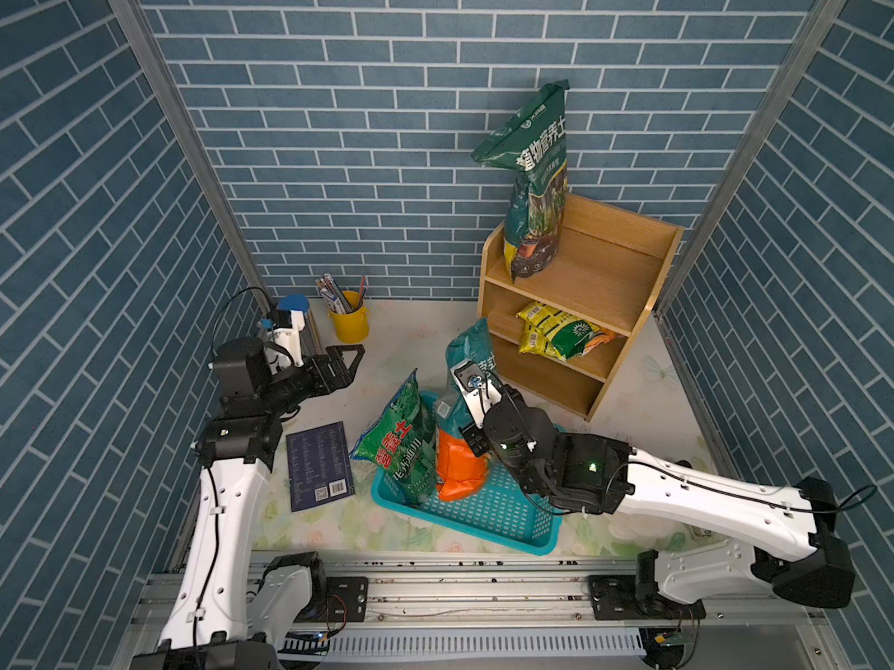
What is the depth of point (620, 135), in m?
0.889
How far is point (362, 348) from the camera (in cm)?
68.9
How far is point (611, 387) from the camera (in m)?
0.969
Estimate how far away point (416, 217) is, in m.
1.030
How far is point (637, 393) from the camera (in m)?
1.044
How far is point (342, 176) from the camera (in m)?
0.955
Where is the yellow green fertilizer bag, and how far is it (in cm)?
(543, 329), 89.1 cm
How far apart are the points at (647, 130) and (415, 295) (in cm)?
71.4
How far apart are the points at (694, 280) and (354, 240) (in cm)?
92.4
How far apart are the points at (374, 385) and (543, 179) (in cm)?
63.6
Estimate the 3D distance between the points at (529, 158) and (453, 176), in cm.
33.2
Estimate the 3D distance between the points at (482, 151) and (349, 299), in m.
0.587
